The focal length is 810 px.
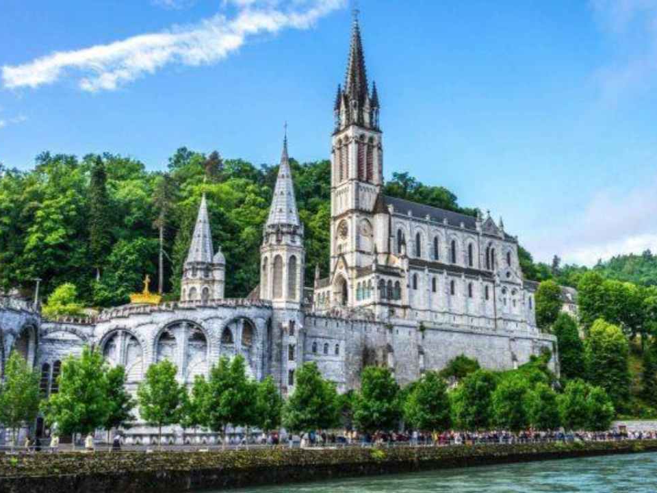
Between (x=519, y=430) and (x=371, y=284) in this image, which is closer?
(x=519, y=430)

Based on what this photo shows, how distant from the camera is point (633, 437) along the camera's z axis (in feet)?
209

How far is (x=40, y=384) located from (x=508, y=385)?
3320 centimetres

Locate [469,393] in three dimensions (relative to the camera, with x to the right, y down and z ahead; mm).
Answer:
(10214, 10662, 58406)

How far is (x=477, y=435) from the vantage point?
182 feet

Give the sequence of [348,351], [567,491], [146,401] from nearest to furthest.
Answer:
1. [567,491]
2. [146,401]
3. [348,351]

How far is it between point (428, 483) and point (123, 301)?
168 feet

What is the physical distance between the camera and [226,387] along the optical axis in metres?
46.5

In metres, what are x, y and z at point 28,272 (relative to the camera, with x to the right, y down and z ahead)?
(-29.30, 2.51, 80.61)

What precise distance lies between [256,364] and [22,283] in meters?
33.6

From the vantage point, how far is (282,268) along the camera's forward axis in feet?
205

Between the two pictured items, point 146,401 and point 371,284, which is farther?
point 371,284

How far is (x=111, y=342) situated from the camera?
196 feet

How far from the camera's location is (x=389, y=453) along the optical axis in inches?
1709

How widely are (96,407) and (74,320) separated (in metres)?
19.8

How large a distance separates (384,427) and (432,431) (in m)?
4.73

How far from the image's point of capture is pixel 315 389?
5081cm

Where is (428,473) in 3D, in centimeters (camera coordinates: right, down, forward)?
(528, 1195, 4246)

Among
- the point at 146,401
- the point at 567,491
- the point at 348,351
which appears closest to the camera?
the point at 567,491

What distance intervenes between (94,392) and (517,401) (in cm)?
3157

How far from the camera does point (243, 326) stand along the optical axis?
59471 mm

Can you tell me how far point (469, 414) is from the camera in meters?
58.0

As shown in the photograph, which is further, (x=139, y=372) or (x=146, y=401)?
(x=139, y=372)
